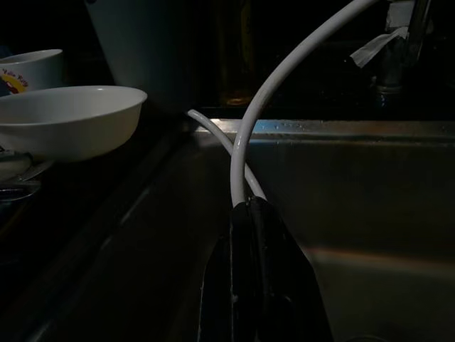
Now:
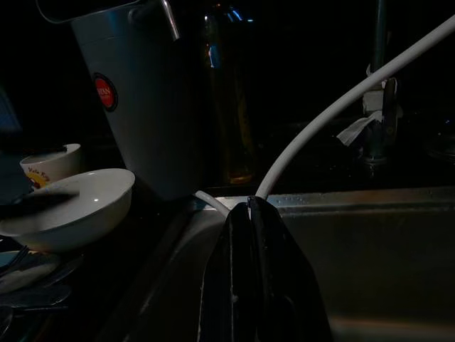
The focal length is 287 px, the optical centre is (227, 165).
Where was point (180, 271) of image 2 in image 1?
[166, 189]
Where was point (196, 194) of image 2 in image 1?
[188, 112]
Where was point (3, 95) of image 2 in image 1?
out of view
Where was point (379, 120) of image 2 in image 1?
[404, 36]
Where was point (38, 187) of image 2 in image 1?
[16, 92]
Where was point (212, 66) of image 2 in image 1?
out of view
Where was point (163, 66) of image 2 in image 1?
out of view
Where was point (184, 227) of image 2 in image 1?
[173, 146]
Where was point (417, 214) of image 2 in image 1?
[423, 150]
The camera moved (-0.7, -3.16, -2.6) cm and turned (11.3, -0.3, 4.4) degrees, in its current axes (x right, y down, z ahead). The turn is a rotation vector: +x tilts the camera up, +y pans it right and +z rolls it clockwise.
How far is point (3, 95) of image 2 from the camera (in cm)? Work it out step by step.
Match in image 1: out of view, so can't triangulate
Estimated depth ≈ 47.7 cm
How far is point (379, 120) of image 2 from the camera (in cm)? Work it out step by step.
Match in image 1: (404, 36)
Lens distortion: small
With the camera's turn undone = (404, 36) rotated by (-11.3, 0.3, -4.4) degrees = (386, 87)
Disparity in y = 87 − 120 = -33 px
Pixels from centre = 87 − 165 = -78 px
Depth = (focal length × move down − pixels from centre × move ahead) ÷ disparity = (287 × (-3.16) − (-78) × (-2.6)) ÷ (-33) = (-906.92 − 202.8) ÷ (-33) = -1109.72 ÷ (-33) = 33.6 cm
